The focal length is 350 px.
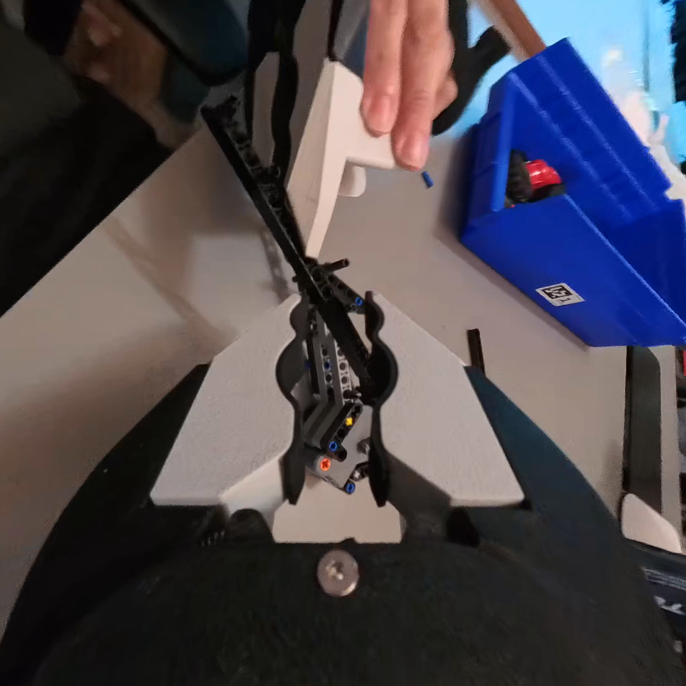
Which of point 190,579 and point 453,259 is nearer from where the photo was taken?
point 190,579

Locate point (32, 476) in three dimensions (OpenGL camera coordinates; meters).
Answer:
(-0.133, -0.057, -0.152)

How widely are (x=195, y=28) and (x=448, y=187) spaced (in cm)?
25.8

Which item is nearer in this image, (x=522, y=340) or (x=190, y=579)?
(x=190, y=579)

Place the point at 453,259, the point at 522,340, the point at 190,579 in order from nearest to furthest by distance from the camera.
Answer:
1. the point at 190,579
2. the point at 453,259
3. the point at 522,340

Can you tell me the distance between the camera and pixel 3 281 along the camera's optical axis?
7.63 inches

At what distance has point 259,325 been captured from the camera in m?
0.11

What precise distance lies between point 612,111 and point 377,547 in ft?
1.70

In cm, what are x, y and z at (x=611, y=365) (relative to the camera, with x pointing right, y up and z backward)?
(36.8, -2.8, -49.1)

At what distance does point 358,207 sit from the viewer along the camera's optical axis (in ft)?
0.93

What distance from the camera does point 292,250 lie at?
0.442 ft

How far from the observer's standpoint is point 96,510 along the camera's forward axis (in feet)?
0.20

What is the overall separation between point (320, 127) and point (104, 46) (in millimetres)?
952

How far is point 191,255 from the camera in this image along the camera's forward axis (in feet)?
0.67

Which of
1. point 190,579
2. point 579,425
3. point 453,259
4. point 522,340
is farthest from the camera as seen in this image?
point 579,425

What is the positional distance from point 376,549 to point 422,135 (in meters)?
0.15

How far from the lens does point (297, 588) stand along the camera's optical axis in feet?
0.16

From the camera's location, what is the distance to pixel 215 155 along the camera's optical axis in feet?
0.72

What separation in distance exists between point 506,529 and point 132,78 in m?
1.07

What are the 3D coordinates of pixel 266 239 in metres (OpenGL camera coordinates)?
(-0.051, 0.071, -0.232)

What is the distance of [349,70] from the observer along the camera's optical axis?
0.386ft

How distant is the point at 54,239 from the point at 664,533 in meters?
0.72

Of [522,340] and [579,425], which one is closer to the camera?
[522,340]
